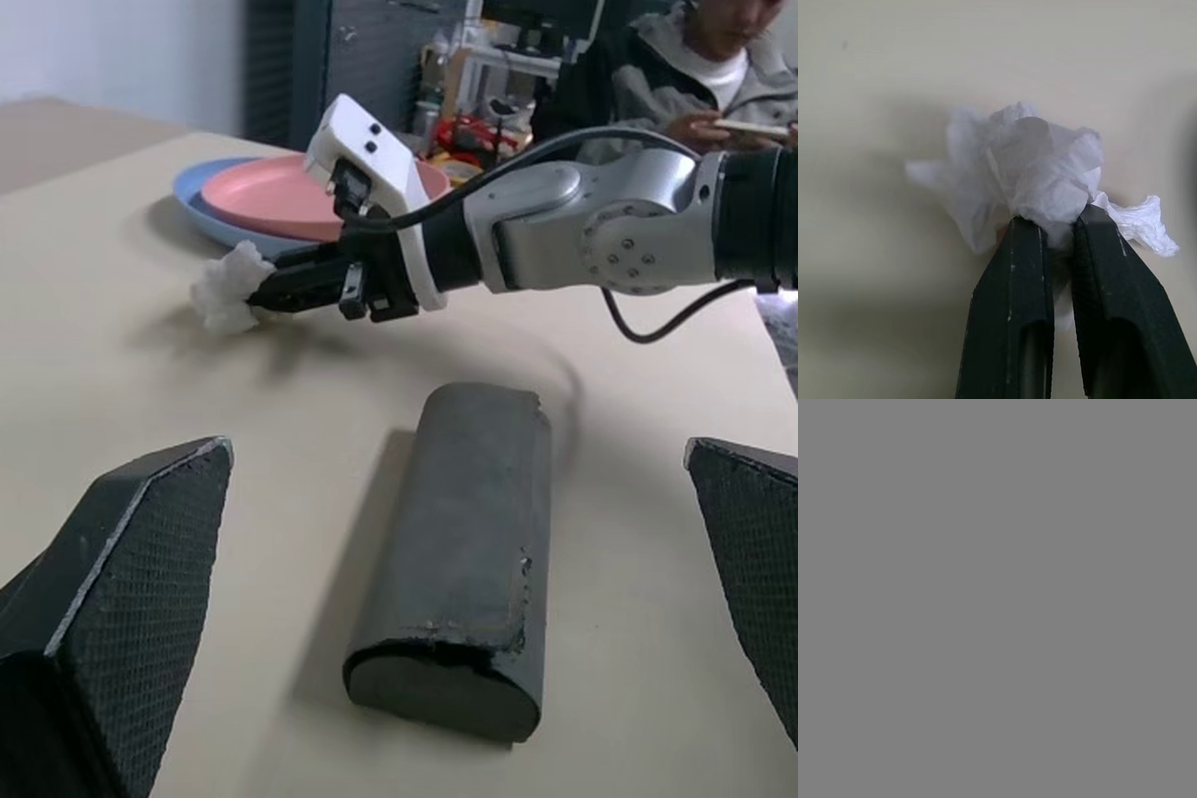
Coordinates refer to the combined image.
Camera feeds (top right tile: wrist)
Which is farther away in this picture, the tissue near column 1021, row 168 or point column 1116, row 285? The tissue near column 1021, row 168.
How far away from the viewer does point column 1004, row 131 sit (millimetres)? 98 mm.
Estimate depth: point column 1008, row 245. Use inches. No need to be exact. 3 in.
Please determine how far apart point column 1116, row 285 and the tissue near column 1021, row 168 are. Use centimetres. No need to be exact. 4 cm.
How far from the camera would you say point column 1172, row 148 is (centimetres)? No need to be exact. 16 cm.
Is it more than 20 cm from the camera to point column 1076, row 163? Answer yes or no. No.
